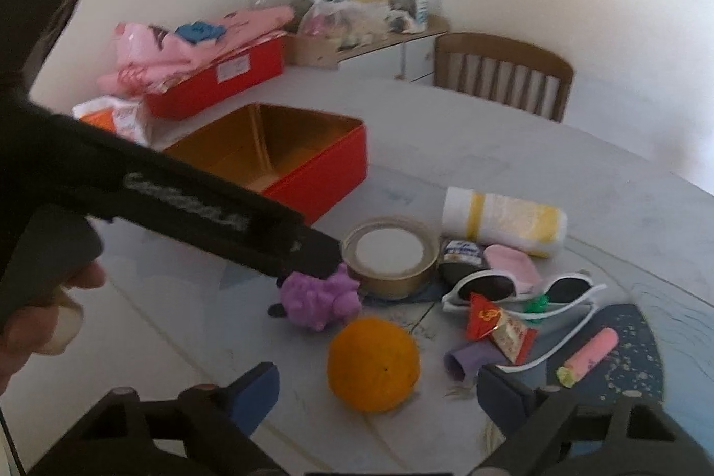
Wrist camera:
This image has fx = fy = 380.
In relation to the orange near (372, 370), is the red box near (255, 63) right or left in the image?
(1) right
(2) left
(2)

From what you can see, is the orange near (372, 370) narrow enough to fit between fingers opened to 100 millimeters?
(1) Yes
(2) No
(1)

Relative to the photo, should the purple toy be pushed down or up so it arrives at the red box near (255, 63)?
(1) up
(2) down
(1)

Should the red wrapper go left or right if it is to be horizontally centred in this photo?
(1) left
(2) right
(1)

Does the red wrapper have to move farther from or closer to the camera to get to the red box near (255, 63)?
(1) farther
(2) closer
(1)

